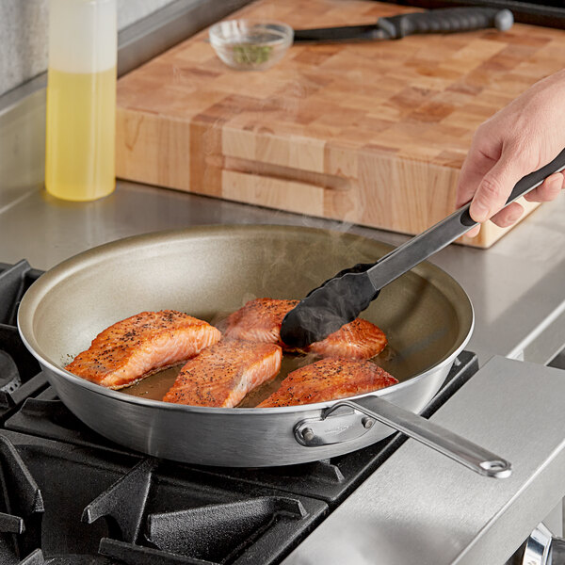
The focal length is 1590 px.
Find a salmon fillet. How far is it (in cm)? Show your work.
Pixel: (270, 323)
Opposite edges: (229, 317), (383, 346)
Size in the image = sqrt((383 - 229)^2 + (346 - 317)^2) = 157 px
Physical size: about 12.4 cm
Distance from the camera = focal length * physical size / size in the image = 1590 * 12.4 / 157 = 125.6 cm
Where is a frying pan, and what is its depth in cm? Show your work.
Pixel: (225, 286)
Opposite edges: (18, 320), (455, 354)
Size in the image = sqrt((455 - 18)^2 + (354 - 320)^2) = 438 px
Physical size: about 34.5 cm
Distance from the camera = focal length * physical size / size in the image = 1590 * 34.5 / 438 = 125.2 cm
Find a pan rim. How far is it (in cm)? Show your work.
Pixel: (168, 239)
Opposite edges: (21, 307), (473, 322)
Size in the image = sqrt((473 - 21)^2 + (322 - 307)^2) = 452 px
Physical size: about 35.0 cm
Distance from the camera = focal length * physical size / size in the image = 1590 * 35.0 / 452 = 123.1 cm
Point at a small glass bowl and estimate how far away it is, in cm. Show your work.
Pixel: (250, 43)
Opposite edges: (210, 42), (291, 43)
Size in the image = sqrt((291 - 210)^2 + (43 - 42)^2) = 81 px
Physical size: about 8.7 cm
Distance from the camera = focal length * physical size / size in the image = 1590 * 8.7 / 81 = 170.8 cm
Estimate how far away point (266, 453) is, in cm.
108.7
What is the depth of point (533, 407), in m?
1.20
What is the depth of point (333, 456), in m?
1.11
